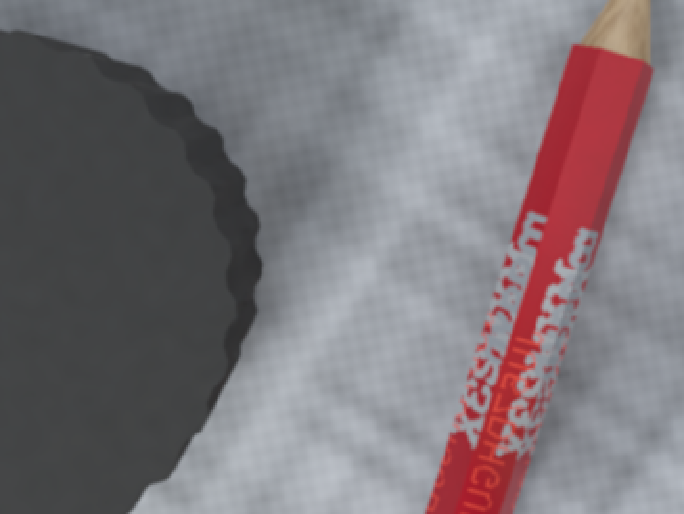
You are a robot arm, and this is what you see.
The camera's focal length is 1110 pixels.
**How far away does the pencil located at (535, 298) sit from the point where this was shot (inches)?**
It's about 5.1 inches away.

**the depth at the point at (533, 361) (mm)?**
Its depth is about 130 millimetres.

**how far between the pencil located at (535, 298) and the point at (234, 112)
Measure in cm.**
approx 4.3 centimetres

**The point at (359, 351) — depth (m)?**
0.140 metres, roughly.

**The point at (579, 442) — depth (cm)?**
Its depth is about 14.0 centimetres.

